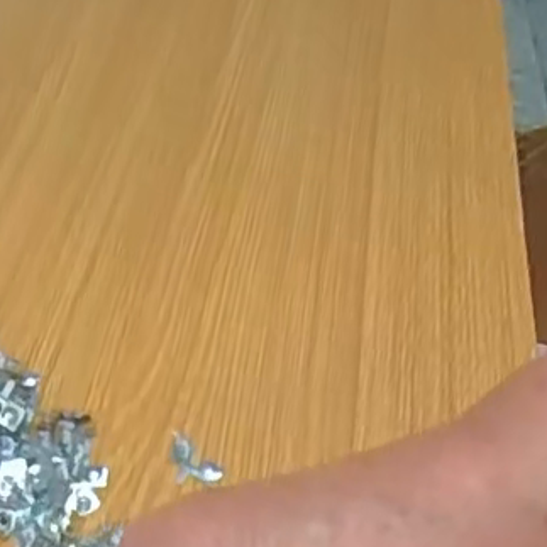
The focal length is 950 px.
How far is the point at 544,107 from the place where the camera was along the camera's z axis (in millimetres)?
1812

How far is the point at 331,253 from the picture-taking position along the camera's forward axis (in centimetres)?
41.0

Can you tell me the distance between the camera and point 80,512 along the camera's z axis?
12.60 inches

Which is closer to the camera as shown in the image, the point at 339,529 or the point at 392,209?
the point at 339,529

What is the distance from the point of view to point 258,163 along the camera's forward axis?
0.46 metres

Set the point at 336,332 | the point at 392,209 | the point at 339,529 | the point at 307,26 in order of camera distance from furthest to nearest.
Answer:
the point at 307,26 → the point at 392,209 → the point at 336,332 → the point at 339,529

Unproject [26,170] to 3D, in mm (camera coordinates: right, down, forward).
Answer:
(-122, -51, 464)

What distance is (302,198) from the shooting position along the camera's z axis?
43.3cm

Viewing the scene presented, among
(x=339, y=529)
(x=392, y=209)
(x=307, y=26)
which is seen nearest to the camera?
(x=339, y=529)

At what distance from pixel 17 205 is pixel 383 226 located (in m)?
0.17

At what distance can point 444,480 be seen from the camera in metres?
0.21

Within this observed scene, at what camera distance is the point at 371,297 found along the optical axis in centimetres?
39.3

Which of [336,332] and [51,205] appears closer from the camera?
[336,332]

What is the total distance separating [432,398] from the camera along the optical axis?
35.7cm

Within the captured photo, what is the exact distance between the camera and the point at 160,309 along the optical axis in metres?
0.40

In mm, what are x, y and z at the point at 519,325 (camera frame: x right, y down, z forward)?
(97, 21, 387)

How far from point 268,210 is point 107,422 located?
0.428 feet

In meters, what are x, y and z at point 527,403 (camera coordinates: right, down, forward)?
(0.060, 0.031, 0.231)

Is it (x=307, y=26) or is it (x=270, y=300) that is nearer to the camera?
(x=270, y=300)

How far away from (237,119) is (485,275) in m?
0.16

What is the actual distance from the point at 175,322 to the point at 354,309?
7.3cm

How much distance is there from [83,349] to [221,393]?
2.40 inches

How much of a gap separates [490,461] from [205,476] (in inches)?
5.49
